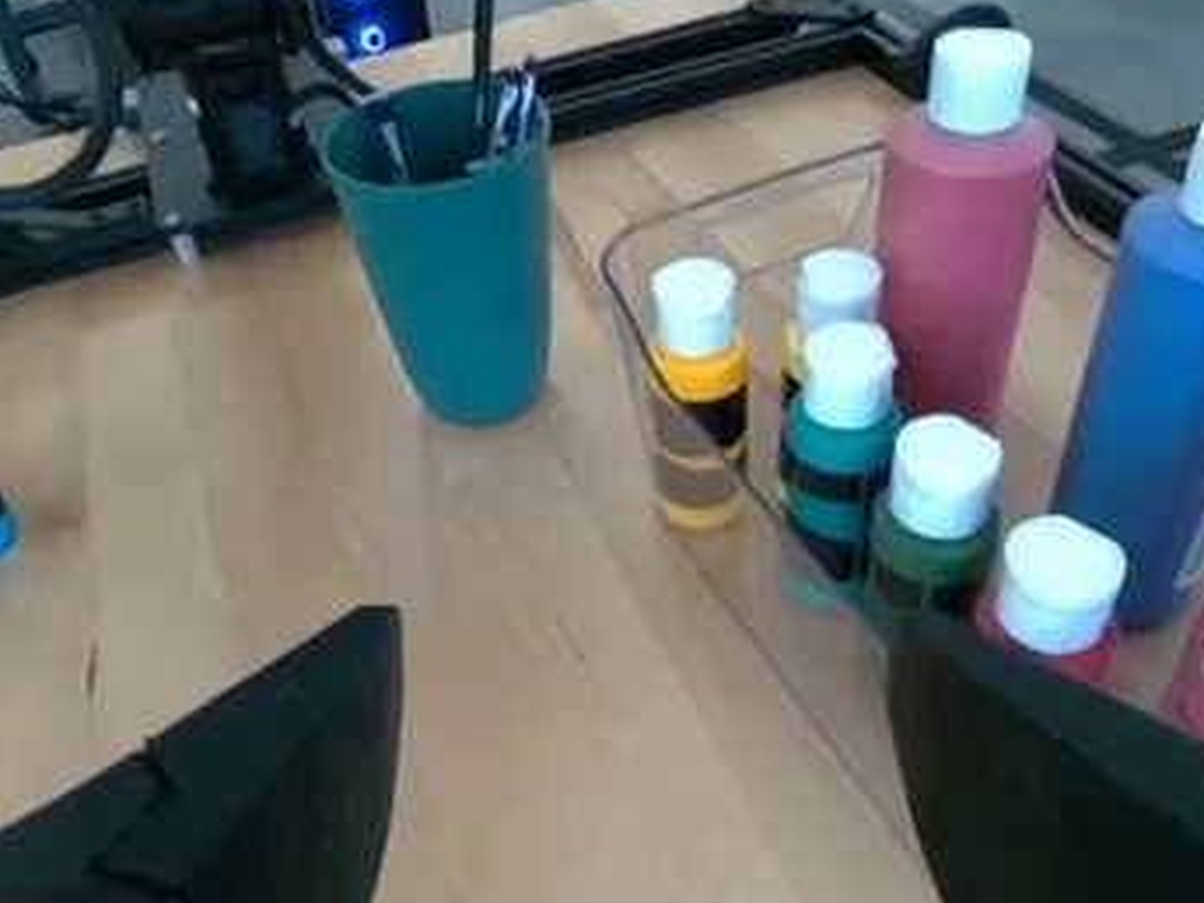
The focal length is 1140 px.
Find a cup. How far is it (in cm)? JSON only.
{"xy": [446, 260], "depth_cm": 41.9}
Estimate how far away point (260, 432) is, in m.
0.500
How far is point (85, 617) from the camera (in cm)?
43.0
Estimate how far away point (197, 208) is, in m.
0.605
